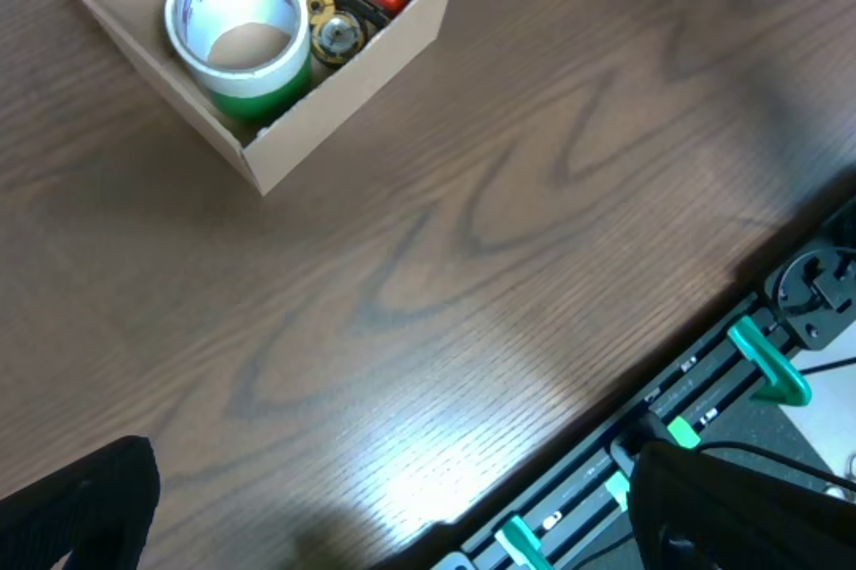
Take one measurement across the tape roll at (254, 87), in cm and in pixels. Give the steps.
Real span ≈ 7.5 cm
Edge pixels: (184, 60), (308, 60)
Apparent span = 308 - 184 = 124 px
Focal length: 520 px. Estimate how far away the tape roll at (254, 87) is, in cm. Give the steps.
Distance from the camera = focal length · real span / apparent span = 520 · 7.5 / 124 = 31.5 cm
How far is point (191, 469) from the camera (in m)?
0.365
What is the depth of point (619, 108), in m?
0.424
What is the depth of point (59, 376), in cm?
36.4
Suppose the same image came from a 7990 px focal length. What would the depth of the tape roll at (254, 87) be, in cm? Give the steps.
Distance from the camera = focal length · real span / apparent span = 7990 · 7.5 / 124 = 483.3 cm
